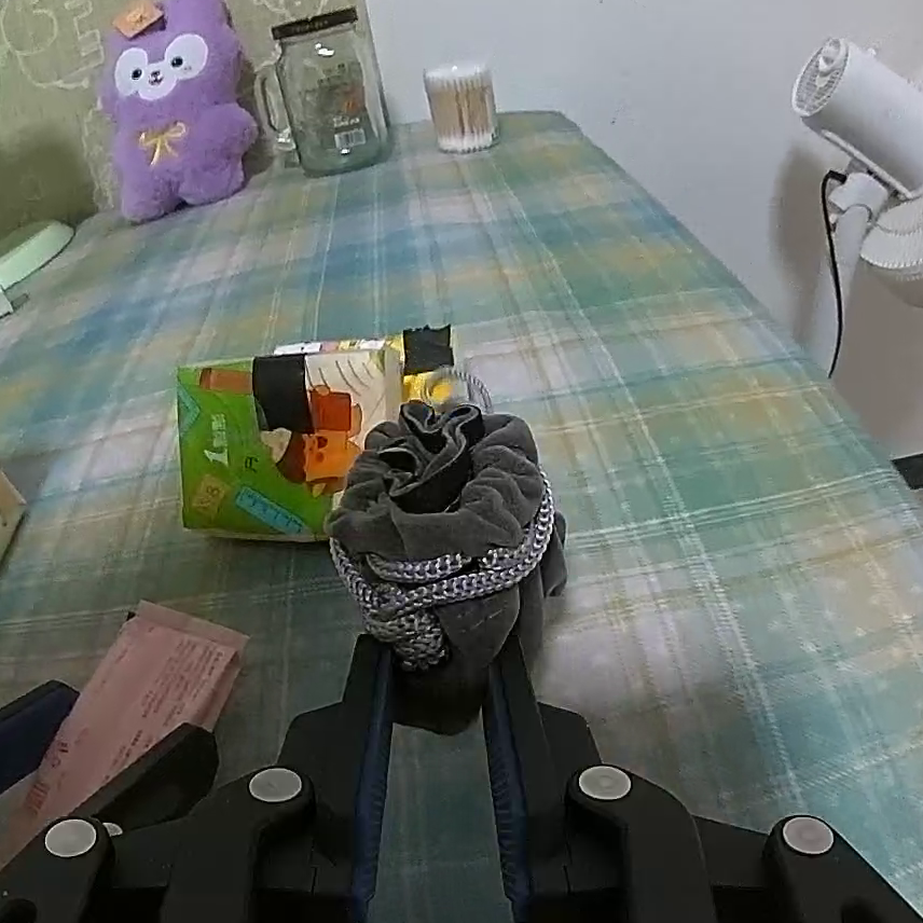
In standard pixel coordinates, does the dark grey drawstring pouch @ [449, 532] have a larger x-coordinate than the purple plush toy @ [167, 90]?
=> Yes.
Is it a mistake to think the dark grey drawstring pouch @ [449, 532] is larger in real life than the purple plush toy @ [167, 90]?
=> Yes.
A point further along the ray from the dark grey drawstring pouch @ [449, 532] past the purple plush toy @ [167, 90] lies on which side of the purple plush toy @ [167, 90], right or left?
=> Left.
